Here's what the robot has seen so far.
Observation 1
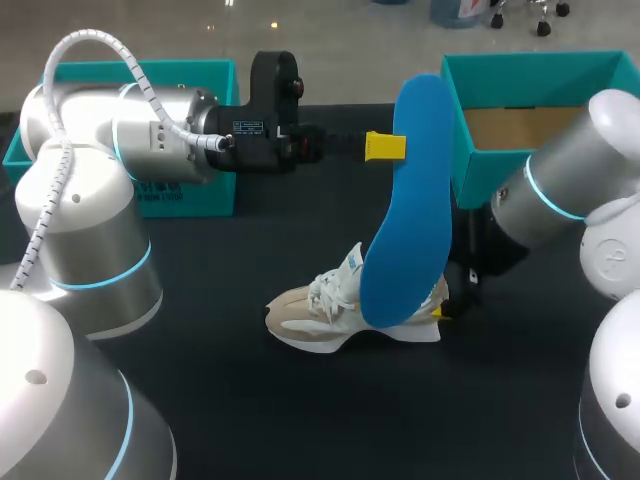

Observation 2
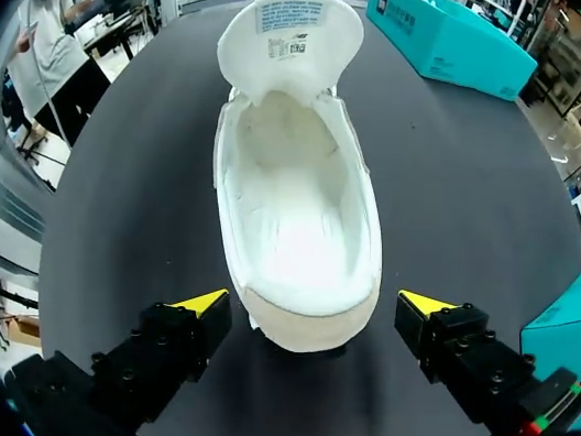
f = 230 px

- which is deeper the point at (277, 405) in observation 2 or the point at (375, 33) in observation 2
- The point at (375, 33) in observation 2
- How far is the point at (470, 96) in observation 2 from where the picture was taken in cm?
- 29.2 cm
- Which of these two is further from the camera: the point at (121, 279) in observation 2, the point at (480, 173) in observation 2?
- The point at (480, 173) in observation 2
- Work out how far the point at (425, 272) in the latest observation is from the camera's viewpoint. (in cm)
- 18.2 cm
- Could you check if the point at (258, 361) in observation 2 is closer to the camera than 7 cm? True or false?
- False
